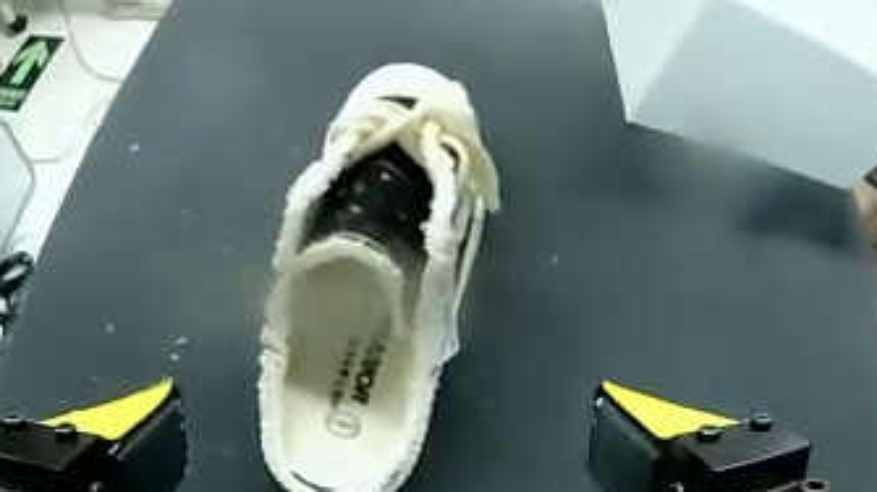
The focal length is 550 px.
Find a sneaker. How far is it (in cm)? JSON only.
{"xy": [380, 228], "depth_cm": 23.2}
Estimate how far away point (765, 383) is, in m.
0.311
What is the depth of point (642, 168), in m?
0.393
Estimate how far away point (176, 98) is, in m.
0.364
